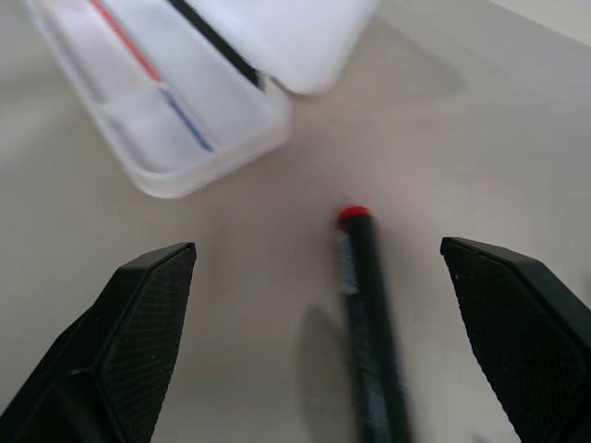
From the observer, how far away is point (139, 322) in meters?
0.07

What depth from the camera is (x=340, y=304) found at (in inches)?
5.80

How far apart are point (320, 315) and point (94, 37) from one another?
0.23 metres

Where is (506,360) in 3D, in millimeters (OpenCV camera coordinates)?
(44, 28, 73)

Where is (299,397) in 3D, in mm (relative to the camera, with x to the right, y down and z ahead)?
(3, 62, 127)

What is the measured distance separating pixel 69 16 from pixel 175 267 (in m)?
0.26

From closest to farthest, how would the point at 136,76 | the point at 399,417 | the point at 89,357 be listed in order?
the point at 89,357
the point at 399,417
the point at 136,76

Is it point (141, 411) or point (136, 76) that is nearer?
point (141, 411)

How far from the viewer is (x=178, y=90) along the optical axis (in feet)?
0.68

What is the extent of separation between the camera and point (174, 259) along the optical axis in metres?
0.09

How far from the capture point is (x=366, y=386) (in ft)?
0.42

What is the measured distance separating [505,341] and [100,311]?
3.07 inches

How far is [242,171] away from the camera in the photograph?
6.98 inches

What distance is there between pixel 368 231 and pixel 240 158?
0.07 metres

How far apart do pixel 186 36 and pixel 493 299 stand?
9.25 inches

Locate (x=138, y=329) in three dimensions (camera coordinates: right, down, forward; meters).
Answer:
(-0.028, 0.020, 0.066)

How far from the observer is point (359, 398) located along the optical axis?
129mm

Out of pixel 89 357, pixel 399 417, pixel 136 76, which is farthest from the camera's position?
pixel 136 76

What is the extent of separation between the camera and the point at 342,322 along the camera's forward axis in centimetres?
14.4

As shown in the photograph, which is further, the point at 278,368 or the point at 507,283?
the point at 278,368

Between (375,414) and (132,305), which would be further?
(375,414)

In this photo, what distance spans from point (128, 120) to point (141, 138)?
0.02 m

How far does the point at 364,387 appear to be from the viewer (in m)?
0.13
